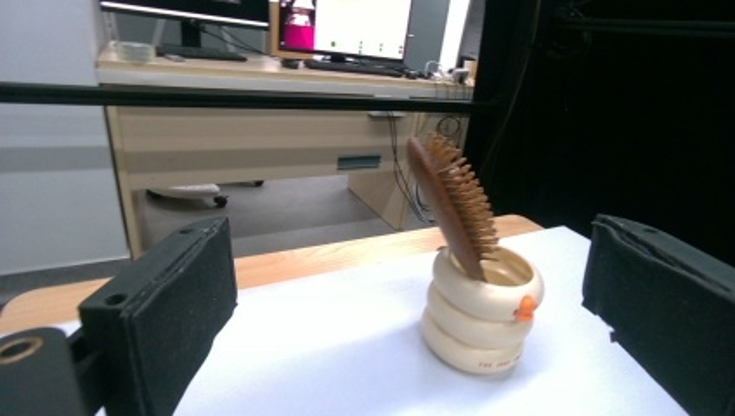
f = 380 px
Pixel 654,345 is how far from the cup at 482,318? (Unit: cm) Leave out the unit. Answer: 26.5
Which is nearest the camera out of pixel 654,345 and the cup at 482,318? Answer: pixel 654,345
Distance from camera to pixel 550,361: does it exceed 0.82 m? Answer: no
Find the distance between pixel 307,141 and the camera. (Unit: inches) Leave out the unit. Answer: 59.8
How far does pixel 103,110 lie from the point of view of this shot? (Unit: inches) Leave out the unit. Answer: 44.7
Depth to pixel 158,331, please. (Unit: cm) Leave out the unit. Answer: 6.3
